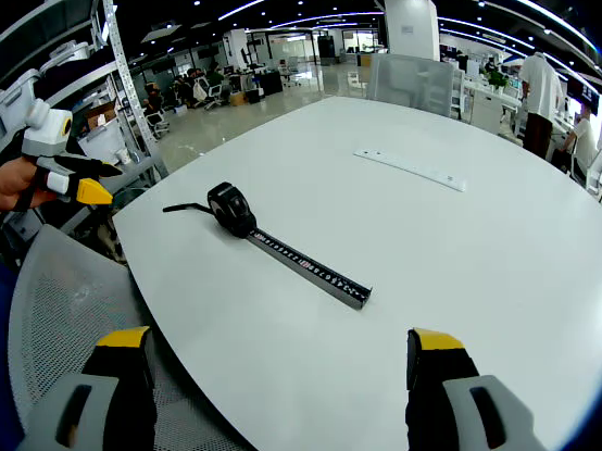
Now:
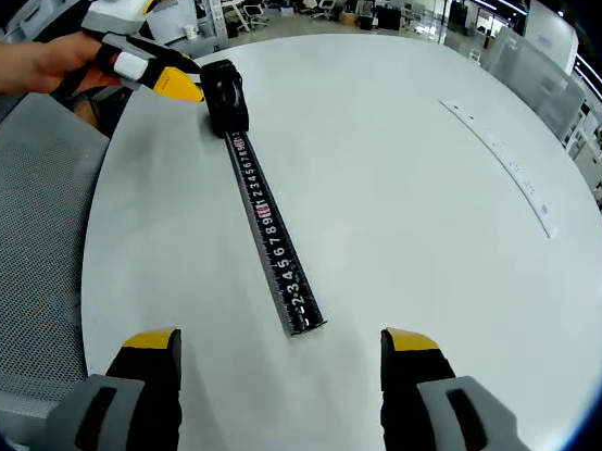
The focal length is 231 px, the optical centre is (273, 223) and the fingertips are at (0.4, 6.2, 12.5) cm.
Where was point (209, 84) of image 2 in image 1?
[220, 205]
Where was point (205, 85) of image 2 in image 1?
[218, 205]
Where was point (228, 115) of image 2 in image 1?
[239, 222]
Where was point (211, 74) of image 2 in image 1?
[216, 198]
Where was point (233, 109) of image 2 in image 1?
[244, 217]
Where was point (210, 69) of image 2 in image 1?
[214, 194]
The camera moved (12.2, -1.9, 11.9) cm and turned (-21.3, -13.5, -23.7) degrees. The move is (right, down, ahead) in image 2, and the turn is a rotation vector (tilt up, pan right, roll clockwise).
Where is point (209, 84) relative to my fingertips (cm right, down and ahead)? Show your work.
Match in image 1: (220, 205)
Lens distortion: too large to triangulate
Depth ≈ 22.2 cm
Right of the camera ≈ -7.3 cm
Down from the camera ≈ -16.0 cm
From the fingertips = (right, down, depth) − fingertips = (-7.3, -16.0, 22.2) − (0.4, 6.2, 12.5) = (-7.7, -22.2, 9.7) cm
Would closing now pinch that exact spot? no
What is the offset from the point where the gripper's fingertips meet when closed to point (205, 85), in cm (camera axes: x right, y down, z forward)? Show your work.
Match in image 1: (218, 205)
Lens distortion: too large to triangulate
Depth ≈ 22.5 cm
Right of the camera ≈ -7.8 cm
Down from the camera ≈ -16.1 cm
From the fingertips = (right, down, depth) − fingertips = (-7.8, -16.1, 22.5) − (0.4, 6.2, 12.5) = (-8.2, -22.3, 10.0) cm
Would closing now pinch that exact spot? no
